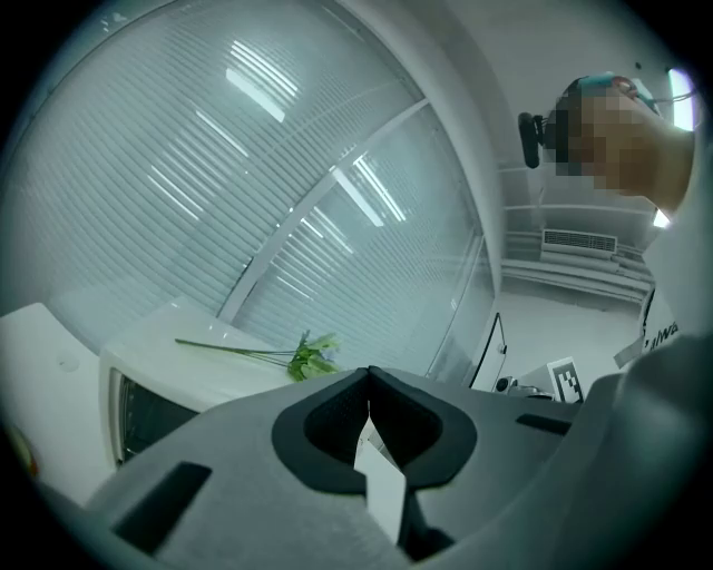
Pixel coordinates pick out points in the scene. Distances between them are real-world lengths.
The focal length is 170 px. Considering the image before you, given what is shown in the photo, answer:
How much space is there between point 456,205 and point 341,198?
83.4 cm

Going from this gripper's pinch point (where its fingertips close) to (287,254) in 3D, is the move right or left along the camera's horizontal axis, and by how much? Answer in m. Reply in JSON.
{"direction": "left", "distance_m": 0.202}

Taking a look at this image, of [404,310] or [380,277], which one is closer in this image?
[380,277]

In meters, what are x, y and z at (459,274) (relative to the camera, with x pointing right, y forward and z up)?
(0.675, 1.054, 0.070)

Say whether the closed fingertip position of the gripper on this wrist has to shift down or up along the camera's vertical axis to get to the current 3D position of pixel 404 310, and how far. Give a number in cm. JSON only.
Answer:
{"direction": "down", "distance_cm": 6.3}

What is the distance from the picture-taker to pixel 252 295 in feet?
1.26

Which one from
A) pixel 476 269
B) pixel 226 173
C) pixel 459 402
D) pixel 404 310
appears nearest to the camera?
pixel 459 402

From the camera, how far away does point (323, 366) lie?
0.29 meters

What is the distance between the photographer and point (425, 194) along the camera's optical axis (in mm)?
729

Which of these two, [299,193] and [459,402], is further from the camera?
[299,193]

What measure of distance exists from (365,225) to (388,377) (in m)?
0.54

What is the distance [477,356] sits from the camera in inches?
62.26

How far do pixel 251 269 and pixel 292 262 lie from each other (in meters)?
0.11

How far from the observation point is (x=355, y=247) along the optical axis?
0.55 metres

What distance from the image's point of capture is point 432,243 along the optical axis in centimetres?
81.3

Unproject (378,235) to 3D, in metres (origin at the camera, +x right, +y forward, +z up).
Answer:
(0.064, 0.598, 0.180)

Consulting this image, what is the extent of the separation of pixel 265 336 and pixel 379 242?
1.585ft

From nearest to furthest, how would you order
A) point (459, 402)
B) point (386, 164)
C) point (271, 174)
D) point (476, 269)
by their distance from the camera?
point (459, 402)
point (271, 174)
point (386, 164)
point (476, 269)

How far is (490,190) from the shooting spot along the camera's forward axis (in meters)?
1.24

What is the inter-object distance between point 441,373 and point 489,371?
37.6 centimetres

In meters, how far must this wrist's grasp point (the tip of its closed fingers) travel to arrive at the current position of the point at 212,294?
0.41

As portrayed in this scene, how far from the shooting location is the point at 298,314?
0.47 meters

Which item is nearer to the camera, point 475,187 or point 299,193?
point 299,193

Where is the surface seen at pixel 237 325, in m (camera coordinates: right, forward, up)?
(-0.311, 0.366, -0.104)

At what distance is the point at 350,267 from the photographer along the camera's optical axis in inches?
21.62

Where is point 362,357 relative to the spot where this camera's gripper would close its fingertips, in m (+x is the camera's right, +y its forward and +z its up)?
(0.000, 0.528, -0.239)

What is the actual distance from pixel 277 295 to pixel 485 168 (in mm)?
1873
